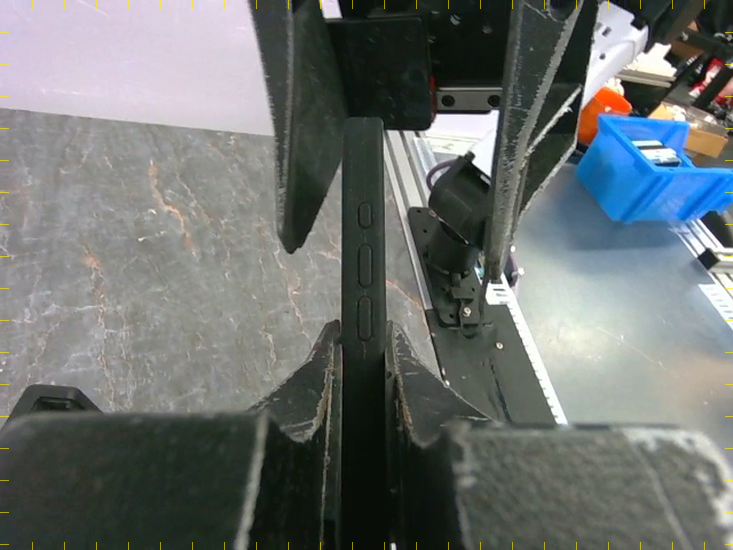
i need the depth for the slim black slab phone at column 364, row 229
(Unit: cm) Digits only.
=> 12.8
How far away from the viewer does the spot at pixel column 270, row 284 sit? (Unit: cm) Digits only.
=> 51.1
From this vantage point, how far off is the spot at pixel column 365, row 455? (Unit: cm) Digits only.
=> 10.4
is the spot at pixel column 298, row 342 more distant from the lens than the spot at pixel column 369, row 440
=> Yes
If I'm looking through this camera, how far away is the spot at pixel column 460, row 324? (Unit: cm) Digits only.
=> 52.3
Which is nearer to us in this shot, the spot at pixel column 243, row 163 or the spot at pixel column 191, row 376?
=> spot at pixel column 191, row 376
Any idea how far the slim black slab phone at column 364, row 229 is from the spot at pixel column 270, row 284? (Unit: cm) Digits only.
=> 40.0
